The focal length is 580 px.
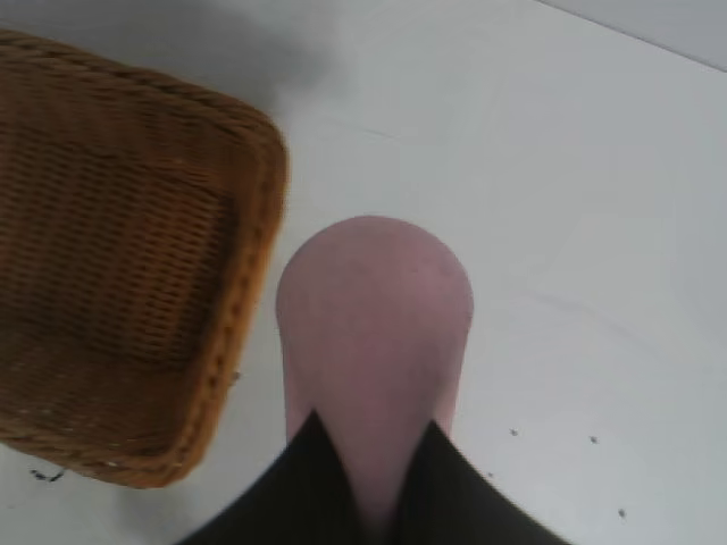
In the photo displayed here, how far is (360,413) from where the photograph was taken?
10.1cm

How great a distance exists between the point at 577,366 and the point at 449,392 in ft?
0.26

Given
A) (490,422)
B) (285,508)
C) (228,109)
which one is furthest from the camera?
(490,422)

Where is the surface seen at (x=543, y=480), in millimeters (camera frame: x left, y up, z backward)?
(-106, -133, -352)

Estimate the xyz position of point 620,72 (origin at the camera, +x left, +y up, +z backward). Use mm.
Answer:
(-157, 117, -365)

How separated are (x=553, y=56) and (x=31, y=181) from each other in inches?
12.81

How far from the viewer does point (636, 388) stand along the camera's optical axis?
35.5 cm

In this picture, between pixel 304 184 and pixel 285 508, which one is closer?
pixel 285 508

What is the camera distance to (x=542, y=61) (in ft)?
1.20

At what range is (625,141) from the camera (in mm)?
363

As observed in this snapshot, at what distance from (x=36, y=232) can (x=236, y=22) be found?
0.572ft

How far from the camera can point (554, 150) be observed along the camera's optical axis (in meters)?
0.36

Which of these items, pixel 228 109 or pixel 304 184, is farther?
pixel 304 184

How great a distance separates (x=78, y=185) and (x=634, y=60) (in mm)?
347

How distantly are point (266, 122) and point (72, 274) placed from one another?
160 mm

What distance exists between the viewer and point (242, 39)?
1.190 ft

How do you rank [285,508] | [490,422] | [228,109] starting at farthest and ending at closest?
[490,422], [228,109], [285,508]

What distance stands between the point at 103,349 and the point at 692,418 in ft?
1.16

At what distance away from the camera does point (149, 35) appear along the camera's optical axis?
0.36 m

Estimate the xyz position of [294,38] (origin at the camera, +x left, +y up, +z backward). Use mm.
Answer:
(45, 138, -364)

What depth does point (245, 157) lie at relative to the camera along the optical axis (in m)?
0.29

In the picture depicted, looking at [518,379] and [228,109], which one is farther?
[518,379]

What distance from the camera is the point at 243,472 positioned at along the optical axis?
351 mm
